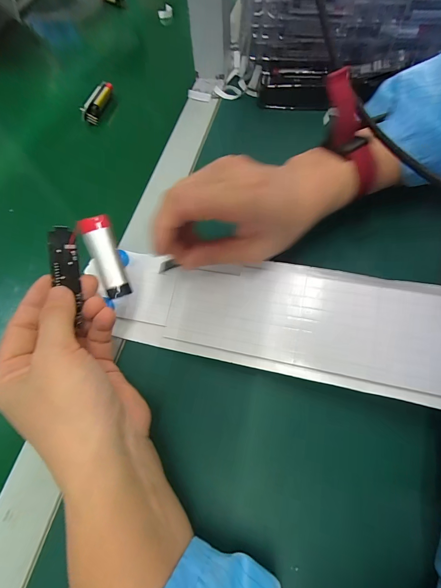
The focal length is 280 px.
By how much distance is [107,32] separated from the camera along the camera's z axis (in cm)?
77.8

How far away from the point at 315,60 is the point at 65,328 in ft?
1.255

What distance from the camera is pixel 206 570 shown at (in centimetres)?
13.3

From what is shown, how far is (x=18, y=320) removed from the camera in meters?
0.177

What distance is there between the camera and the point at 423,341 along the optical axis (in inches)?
7.30

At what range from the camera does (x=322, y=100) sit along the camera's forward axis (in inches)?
13.03

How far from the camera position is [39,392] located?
0.135 metres

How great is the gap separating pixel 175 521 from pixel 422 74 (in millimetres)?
347

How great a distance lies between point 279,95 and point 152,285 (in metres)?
0.280

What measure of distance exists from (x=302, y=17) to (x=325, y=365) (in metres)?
0.343

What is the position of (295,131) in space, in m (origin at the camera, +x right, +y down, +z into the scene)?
(0.093, -0.200, 0.350)

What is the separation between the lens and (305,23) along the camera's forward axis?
29.1cm

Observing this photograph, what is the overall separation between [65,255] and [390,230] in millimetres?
261

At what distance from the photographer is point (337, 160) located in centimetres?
20.4

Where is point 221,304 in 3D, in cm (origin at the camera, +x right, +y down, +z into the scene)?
(0.1, 0.8, 21.3)

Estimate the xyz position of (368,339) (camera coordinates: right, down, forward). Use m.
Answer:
(0.100, 0.031, 0.191)

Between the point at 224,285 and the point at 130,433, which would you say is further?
the point at 224,285

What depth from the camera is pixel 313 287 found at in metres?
0.208

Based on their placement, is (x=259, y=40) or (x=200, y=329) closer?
(x=200, y=329)

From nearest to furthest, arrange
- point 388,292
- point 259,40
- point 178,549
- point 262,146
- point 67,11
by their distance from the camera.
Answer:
point 178,549 → point 388,292 → point 259,40 → point 262,146 → point 67,11

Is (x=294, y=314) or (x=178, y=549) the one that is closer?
(x=178, y=549)

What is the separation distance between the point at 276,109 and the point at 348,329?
292 millimetres

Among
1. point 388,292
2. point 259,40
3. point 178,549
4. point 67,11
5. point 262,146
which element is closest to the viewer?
point 178,549
